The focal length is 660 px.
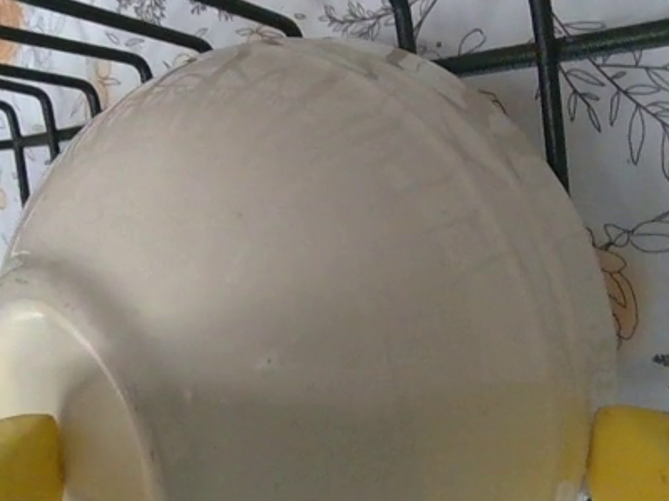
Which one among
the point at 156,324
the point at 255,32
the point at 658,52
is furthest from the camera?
the point at 255,32

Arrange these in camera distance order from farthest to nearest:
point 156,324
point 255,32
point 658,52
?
point 255,32 > point 658,52 > point 156,324

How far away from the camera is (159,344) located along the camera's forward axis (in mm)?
79

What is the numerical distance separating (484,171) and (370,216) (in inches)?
0.77

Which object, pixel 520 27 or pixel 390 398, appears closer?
pixel 390 398

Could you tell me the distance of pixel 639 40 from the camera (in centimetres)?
11.7

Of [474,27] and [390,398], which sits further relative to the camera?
[474,27]

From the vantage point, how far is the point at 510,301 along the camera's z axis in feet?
0.283

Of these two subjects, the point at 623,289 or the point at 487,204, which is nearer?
the point at 487,204

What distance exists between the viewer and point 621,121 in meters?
0.123

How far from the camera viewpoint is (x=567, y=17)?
0.124 m

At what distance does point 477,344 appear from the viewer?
0.277 ft

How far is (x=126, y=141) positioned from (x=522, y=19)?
8.4 cm

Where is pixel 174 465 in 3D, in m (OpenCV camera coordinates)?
(-0.019, 0.025, 0.078)

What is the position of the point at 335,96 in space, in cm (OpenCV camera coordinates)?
(0.0, -2.1, 8.8)

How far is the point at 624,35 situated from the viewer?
119 mm

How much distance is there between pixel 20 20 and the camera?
0.792ft

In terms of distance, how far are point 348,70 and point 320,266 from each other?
3.1 centimetres

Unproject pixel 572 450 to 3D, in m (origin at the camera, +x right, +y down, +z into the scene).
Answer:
(0.033, 0.028, 0.095)

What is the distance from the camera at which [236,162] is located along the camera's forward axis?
0.083m

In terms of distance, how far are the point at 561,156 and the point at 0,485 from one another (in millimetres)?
108

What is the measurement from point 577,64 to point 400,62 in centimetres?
4.4

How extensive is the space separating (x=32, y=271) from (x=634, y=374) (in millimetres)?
111
